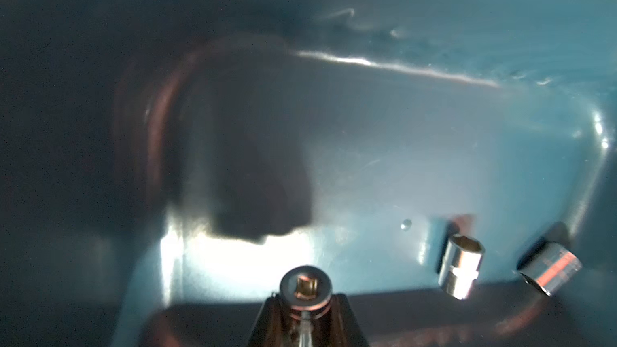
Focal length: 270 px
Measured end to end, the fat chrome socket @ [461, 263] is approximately 2.8 cm.
